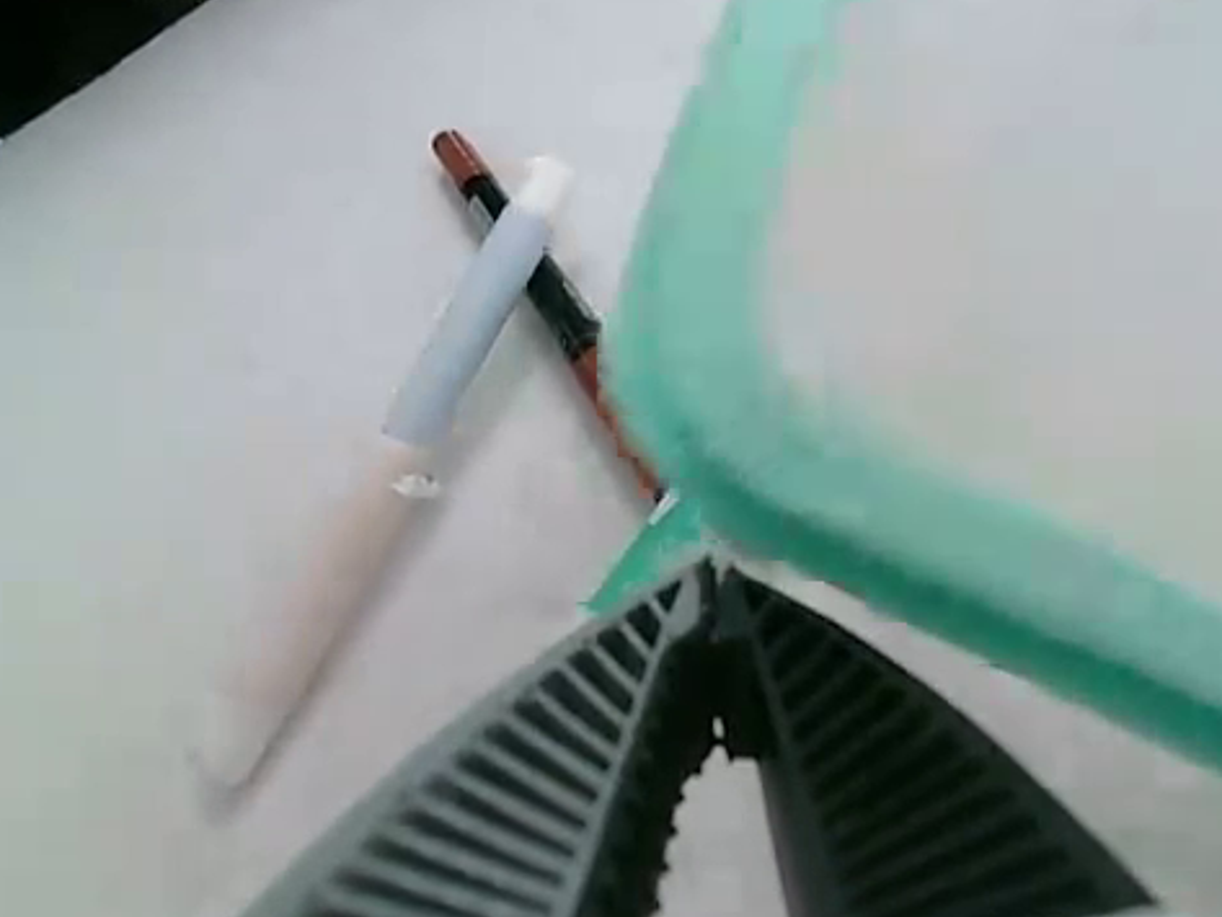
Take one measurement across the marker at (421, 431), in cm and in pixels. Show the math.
True size ≈ 12.6 cm
Edges: (215, 778), (556, 206)
Size in pixels = √((556 - 215)² + (778 - 206)²) = 666 px
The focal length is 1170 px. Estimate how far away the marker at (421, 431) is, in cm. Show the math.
Distance = focal length × true size / size in pixels = 1170 × 12.6 / 666 = 22.1 cm
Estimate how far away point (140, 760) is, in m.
0.22
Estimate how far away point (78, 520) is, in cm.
25.9
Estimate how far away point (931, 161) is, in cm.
23.2
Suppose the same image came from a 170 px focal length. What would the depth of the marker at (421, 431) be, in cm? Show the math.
Distance = focal length × true size / size in pixels = 170 × 12.6 / 666 = 3.2 cm
